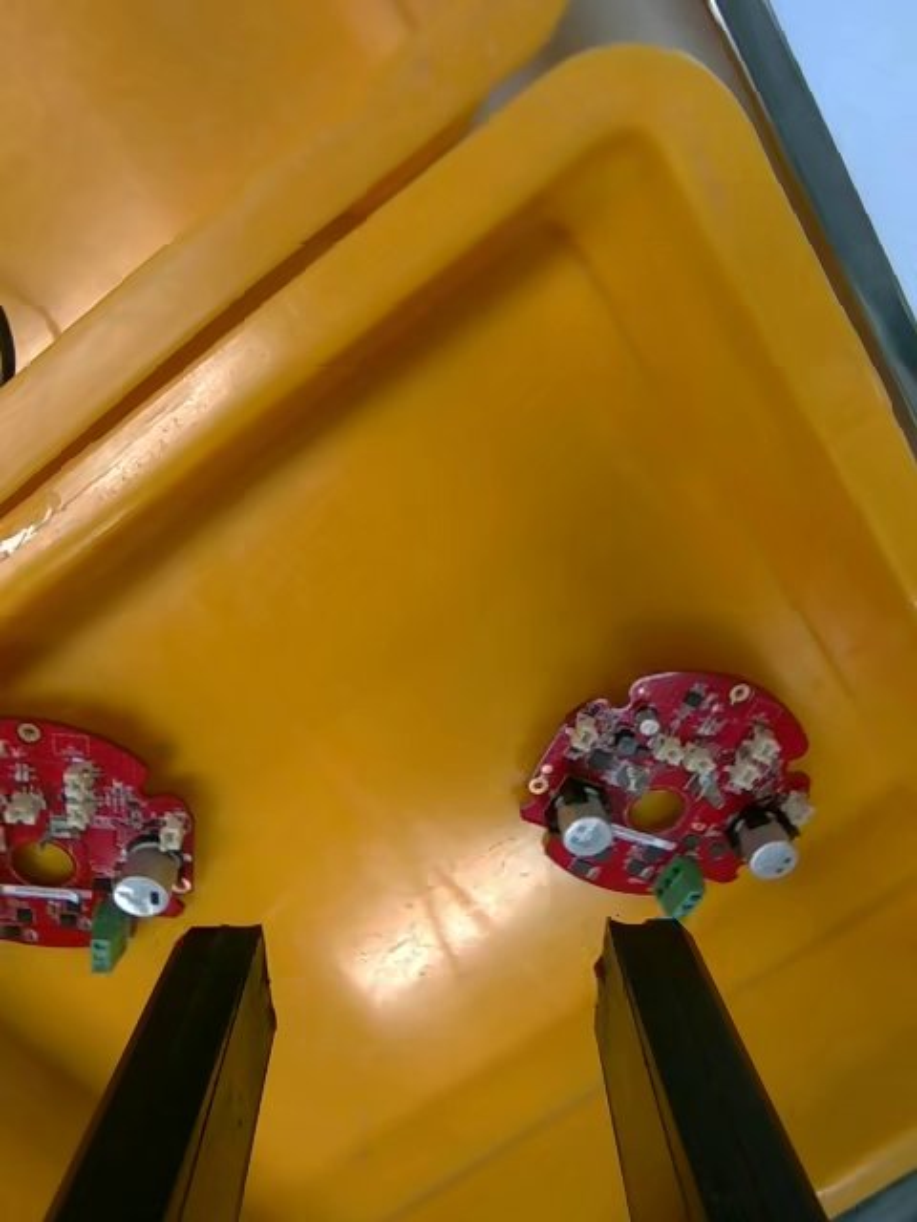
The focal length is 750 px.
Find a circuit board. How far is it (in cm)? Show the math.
Pixel: (711, 753)
Edge pixels: (524, 801), (792, 763)
Size in the image = sqrt((792 - 524)^2 + (801 - 763)^2) = 271 px
Real size: about 8.8 cm
Distance from the camera = focal length * real size / size in the image = 750 * 8.8 / 271 = 24.4 cm
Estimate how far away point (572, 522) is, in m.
0.224
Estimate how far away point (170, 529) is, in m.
0.213
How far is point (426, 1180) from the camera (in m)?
0.291
